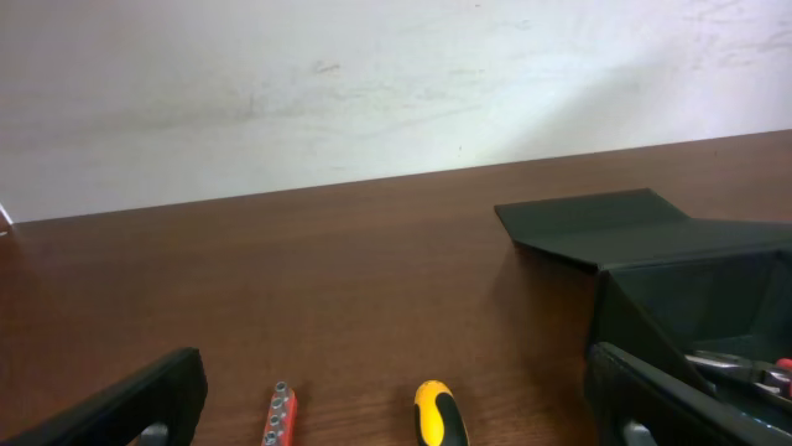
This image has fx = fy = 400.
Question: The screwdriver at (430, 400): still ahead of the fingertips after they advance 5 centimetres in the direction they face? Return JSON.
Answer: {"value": true}

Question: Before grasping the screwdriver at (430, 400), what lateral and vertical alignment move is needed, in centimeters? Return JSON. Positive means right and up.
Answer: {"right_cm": 2.1, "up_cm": -13.6}

